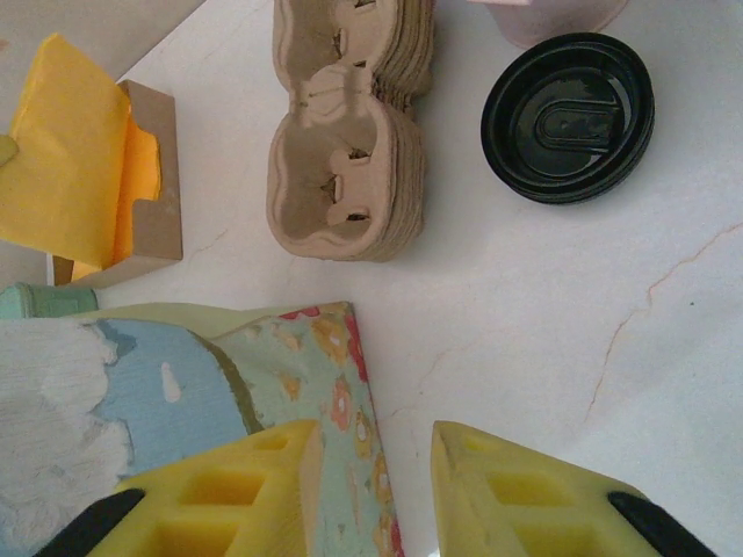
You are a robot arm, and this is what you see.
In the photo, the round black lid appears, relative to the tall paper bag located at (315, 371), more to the right.
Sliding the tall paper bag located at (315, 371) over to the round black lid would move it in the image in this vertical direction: up.
